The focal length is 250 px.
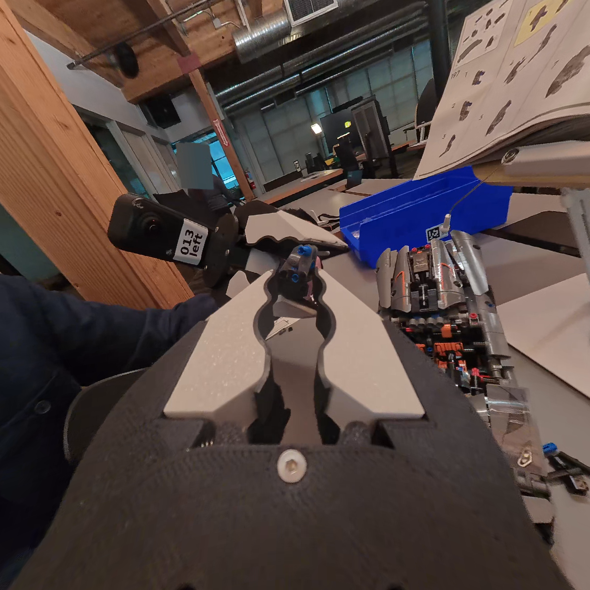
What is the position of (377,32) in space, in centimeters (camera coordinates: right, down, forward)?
(149.7, -477.5, 450.7)

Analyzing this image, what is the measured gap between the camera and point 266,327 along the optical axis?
0.105 meters

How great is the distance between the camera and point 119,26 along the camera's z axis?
10.959ft

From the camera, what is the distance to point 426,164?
0.344 meters

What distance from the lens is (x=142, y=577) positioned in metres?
0.037

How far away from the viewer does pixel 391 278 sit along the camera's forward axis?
0.310 metres

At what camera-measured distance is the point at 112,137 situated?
3.675 metres

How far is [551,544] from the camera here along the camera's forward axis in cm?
13.8

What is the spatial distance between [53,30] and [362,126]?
391.4 cm

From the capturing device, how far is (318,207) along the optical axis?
3.972 feet

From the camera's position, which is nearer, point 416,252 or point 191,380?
point 191,380

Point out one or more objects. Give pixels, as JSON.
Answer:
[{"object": "grey table", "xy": [367, 188]}]

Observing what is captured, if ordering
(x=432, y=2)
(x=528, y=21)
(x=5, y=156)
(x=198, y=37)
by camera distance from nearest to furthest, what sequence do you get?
(x=528, y=21) < (x=5, y=156) < (x=432, y=2) < (x=198, y=37)

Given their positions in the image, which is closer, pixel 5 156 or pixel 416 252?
pixel 416 252

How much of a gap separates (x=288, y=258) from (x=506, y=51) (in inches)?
13.95

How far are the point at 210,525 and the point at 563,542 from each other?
22.5cm

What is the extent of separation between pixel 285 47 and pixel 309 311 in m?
5.886

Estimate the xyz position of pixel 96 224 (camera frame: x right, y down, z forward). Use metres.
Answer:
(-0.439, -0.155, 0.548)
